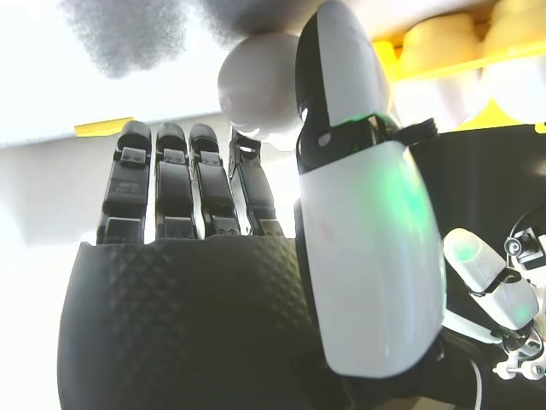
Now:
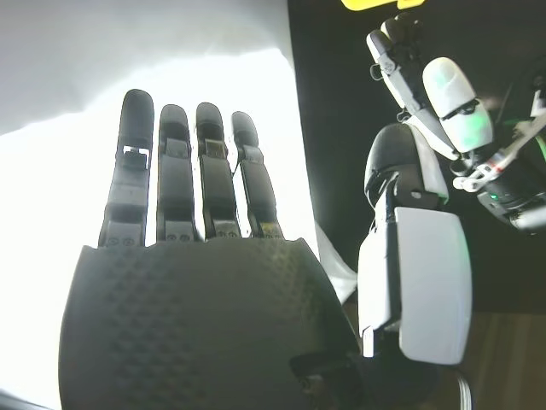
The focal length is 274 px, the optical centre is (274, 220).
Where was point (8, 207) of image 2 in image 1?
[60, 301]
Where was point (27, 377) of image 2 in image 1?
out of view
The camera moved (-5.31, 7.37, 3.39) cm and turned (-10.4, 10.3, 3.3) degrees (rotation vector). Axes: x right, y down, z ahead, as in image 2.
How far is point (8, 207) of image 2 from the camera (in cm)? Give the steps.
In image 1: (60, 301)
Lens distortion: too large to triangulate
Depth by eye ~ 25.4 cm
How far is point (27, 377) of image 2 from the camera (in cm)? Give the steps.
In image 1: out of view, so can't triangulate
Depth by eye ~ 29.0 cm
